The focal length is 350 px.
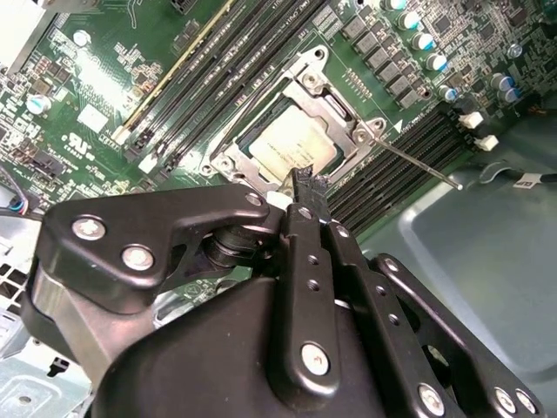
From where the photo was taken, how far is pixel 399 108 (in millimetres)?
206

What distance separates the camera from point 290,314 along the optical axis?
75mm

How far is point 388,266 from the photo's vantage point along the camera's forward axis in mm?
120

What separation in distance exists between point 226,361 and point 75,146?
0.614ft

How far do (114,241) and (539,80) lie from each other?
246 millimetres

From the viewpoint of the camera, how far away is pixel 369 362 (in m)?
0.08

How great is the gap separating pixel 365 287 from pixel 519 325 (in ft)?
0.34

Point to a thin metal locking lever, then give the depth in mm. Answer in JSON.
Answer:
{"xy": [422, 166], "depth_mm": 220}

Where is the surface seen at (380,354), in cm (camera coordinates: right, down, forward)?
(2.3, 3.4, 7.8)

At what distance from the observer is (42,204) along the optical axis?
8.61 inches

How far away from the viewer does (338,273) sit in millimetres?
109

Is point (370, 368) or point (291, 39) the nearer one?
point (370, 368)

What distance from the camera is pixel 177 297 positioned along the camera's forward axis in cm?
28.4

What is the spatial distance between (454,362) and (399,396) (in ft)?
0.13

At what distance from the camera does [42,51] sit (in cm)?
17.7

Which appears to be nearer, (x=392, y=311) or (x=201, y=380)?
(x=201, y=380)

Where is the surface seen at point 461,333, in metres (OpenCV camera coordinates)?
(0.055, 0.038, 0.102)

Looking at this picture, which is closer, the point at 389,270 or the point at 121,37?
the point at 389,270
